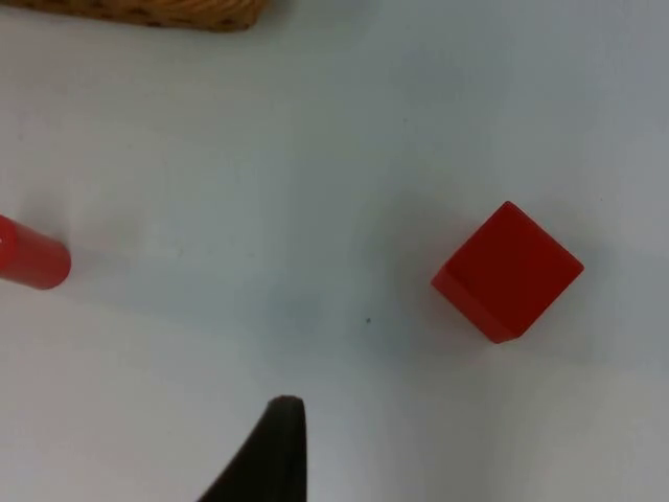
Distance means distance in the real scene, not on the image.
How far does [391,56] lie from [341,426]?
22.0 centimetres

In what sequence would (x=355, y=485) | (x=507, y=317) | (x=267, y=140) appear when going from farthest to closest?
(x=267, y=140)
(x=355, y=485)
(x=507, y=317)

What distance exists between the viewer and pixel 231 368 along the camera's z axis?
0.353 meters

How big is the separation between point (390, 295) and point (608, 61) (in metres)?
0.193

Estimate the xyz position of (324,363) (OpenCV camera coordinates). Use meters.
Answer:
(-0.005, 0.052, 0.352)

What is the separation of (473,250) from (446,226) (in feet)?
0.186

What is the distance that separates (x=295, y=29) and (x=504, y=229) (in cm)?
18.5

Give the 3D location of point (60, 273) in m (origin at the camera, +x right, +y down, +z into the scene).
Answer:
(-0.152, 0.002, 0.358)

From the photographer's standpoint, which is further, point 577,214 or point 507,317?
point 577,214

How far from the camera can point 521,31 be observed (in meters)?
0.388

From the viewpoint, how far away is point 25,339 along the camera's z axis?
0.360 meters

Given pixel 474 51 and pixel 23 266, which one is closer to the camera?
pixel 23 266

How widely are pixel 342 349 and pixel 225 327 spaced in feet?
0.219

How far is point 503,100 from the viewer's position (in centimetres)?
37.9

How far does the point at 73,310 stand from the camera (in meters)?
0.362

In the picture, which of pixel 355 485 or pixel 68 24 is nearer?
pixel 355 485

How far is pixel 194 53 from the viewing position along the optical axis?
0.392m

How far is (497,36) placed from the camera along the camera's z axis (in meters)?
0.388

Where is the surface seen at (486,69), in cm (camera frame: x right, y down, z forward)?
(9.2, -12.0, 38.4)

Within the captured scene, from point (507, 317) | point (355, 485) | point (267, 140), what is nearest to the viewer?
point (507, 317)

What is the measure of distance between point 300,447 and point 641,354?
30.2cm

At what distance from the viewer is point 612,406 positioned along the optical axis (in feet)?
1.124

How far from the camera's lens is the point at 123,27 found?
1.302 feet
